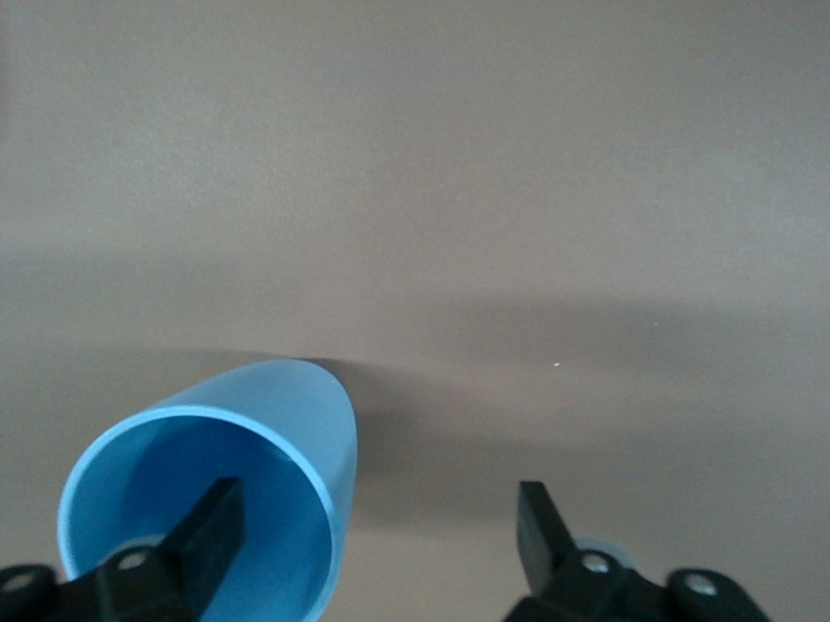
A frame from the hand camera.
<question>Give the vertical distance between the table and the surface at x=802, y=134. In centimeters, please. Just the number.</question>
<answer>0.0</answer>
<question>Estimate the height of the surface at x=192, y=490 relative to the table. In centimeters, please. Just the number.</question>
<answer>5.5</answer>
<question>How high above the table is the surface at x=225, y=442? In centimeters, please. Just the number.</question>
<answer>2.4</answer>
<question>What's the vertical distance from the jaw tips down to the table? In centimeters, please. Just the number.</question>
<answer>8.0</answer>
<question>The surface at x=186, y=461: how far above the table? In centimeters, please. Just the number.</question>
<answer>5.2</answer>
